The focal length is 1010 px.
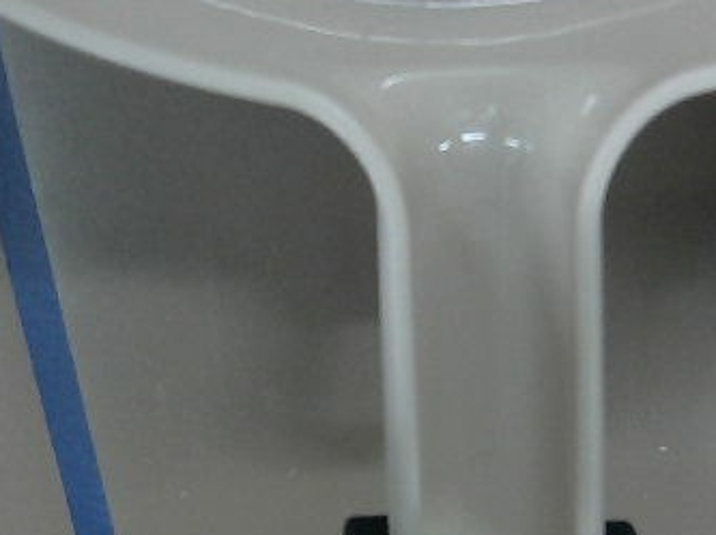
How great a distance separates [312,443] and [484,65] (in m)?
0.112

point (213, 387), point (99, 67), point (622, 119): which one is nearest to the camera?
point (622, 119)

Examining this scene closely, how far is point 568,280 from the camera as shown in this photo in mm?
151

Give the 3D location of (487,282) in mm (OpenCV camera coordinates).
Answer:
(21, 2, 161)

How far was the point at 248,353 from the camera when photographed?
233 mm

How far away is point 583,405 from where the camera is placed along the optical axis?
0.150 metres

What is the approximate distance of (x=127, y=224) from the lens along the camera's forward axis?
0.736ft

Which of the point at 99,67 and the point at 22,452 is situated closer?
the point at 99,67

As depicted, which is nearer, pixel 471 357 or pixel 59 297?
pixel 471 357

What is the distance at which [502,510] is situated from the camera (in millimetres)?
161

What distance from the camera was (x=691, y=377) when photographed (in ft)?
0.747

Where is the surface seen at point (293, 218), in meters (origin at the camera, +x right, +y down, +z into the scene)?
(-0.014, -0.011, 0.221)

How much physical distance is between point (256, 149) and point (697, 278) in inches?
3.96

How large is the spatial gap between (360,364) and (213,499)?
0.052m

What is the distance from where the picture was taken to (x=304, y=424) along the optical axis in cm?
23.8

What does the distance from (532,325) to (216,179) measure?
0.089 m

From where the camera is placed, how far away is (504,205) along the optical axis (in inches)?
6.31

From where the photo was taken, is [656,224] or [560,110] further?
[656,224]

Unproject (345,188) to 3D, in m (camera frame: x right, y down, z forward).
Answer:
(-0.003, -0.017, 0.219)

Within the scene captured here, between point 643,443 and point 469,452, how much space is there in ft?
0.294

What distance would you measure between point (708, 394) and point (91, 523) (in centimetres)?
15.3

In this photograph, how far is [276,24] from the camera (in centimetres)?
18.9

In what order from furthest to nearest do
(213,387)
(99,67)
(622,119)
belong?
1. (213,387)
2. (99,67)
3. (622,119)
